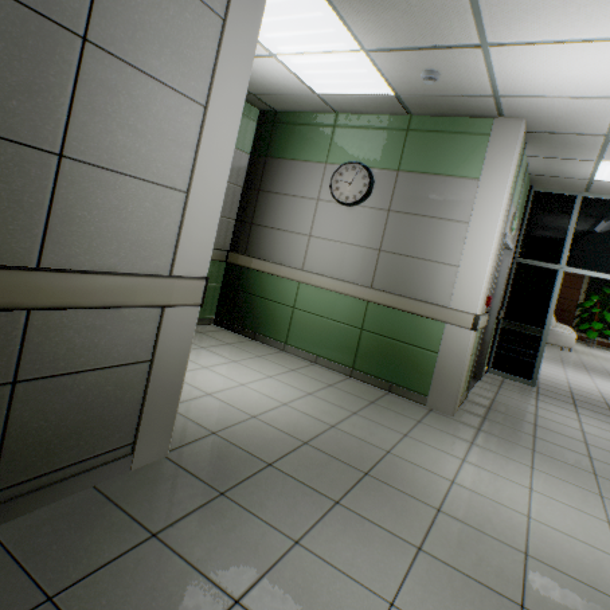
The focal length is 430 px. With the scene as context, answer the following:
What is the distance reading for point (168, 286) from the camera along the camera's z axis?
7.71 feet

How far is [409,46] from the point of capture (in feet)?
11.2

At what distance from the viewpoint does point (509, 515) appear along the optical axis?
10.4ft

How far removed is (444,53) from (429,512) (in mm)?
3450

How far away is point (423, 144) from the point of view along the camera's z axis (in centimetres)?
501

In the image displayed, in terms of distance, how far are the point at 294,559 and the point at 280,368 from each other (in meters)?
2.98

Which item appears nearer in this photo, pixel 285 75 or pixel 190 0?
pixel 190 0

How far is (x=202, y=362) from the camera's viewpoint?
185 inches

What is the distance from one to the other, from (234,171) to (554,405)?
573 centimetres

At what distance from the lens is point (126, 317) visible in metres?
2.22

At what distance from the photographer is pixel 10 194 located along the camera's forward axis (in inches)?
61.1

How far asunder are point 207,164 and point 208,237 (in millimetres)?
434

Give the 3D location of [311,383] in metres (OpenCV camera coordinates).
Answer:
(0.05, 0.83, 4.89)

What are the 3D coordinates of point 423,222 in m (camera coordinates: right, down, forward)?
(1.38, -0.99, 5.04)

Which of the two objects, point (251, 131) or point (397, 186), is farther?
point (251, 131)

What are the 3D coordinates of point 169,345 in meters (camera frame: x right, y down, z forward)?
(-0.80, 0.23, 2.52)

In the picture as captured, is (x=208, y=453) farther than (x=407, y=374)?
No

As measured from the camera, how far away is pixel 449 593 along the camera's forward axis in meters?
2.28

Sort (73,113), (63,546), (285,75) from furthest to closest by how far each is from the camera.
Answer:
(285,75) → (63,546) → (73,113)

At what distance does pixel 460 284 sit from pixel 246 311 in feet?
9.64

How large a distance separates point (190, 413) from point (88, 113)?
239 centimetres

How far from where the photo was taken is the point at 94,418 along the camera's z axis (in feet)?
7.32

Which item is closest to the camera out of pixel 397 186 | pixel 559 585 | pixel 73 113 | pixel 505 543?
pixel 73 113
